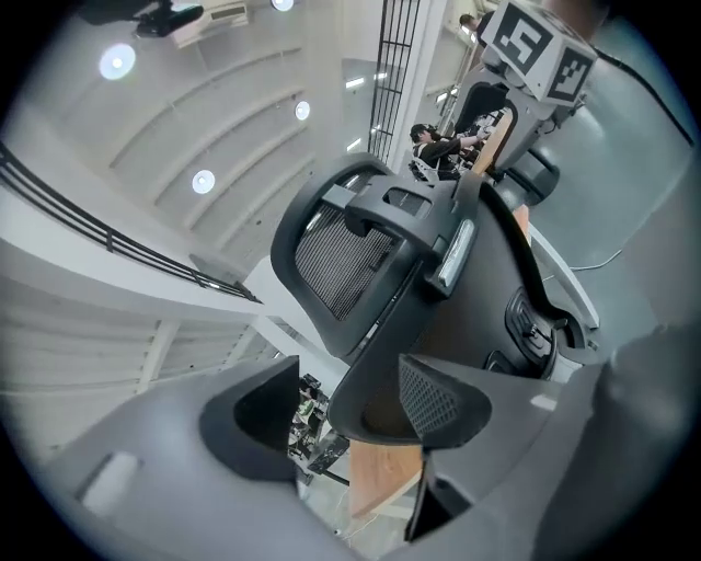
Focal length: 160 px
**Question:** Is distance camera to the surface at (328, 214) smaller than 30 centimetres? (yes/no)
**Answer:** yes

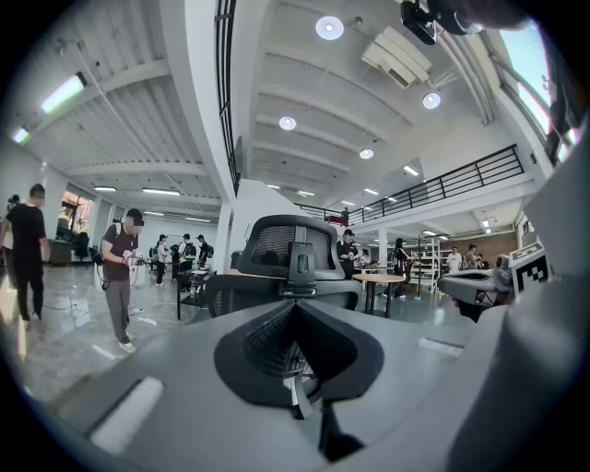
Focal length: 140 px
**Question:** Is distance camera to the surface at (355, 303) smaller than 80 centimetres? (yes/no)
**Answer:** yes

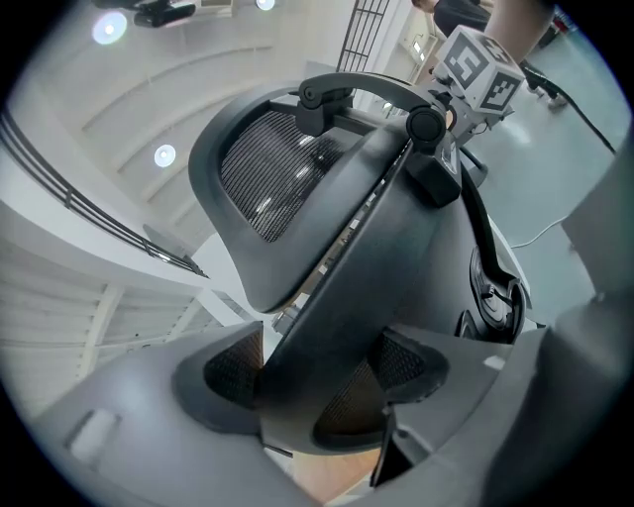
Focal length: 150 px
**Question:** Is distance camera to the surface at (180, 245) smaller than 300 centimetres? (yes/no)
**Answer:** no

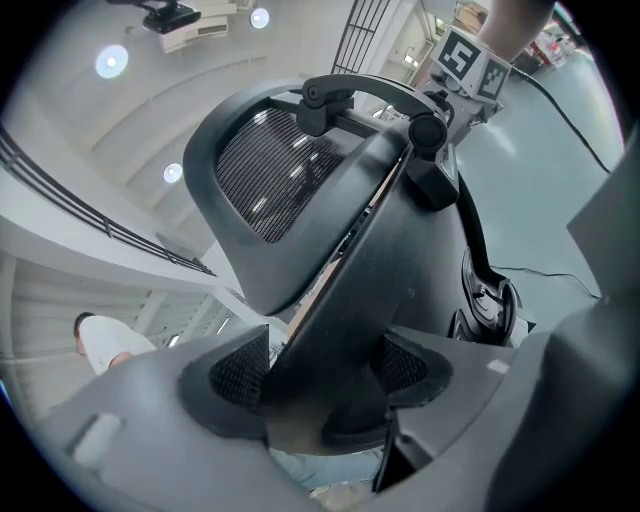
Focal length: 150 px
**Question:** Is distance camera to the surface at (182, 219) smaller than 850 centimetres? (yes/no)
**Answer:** yes

